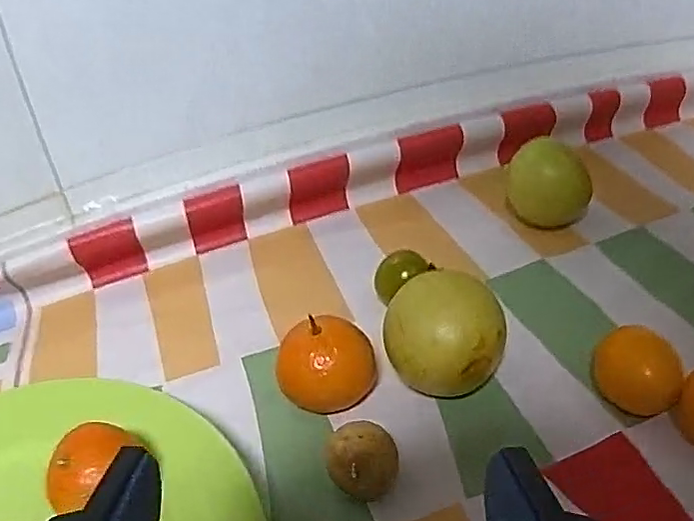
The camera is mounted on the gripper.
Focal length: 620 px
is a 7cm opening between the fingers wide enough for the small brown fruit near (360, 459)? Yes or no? Yes.
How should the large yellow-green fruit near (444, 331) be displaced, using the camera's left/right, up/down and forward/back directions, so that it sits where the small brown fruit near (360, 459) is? Left by 3.2cm / down by 4.2cm / back by 2.0cm.
